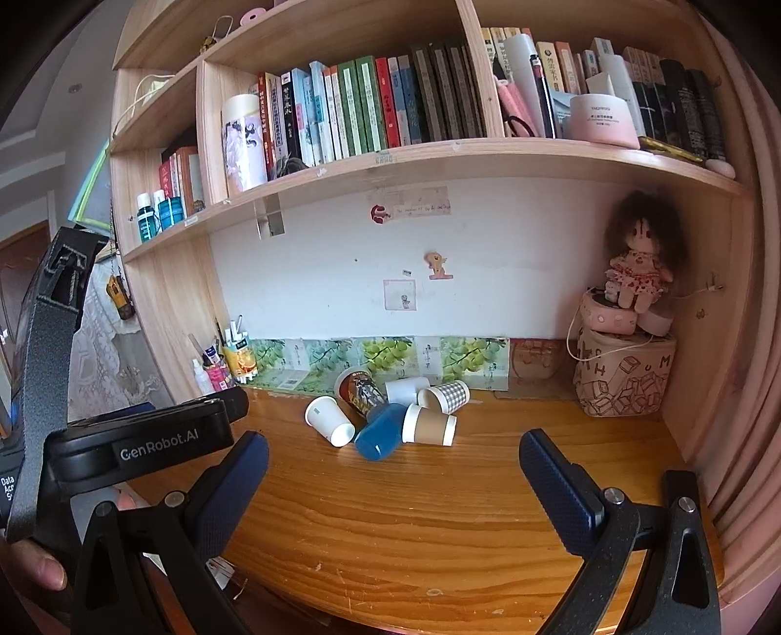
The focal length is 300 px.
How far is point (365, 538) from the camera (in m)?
0.357
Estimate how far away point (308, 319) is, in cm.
75.7
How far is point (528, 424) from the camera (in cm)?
52.2
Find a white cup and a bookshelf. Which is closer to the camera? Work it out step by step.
White cup: at (330, 420), depth ≈ 53.4 cm
Bookshelf: at (391, 152), depth ≈ 26.4 cm
Depths: 26.4 < 53.4
Closer to the camera: bookshelf
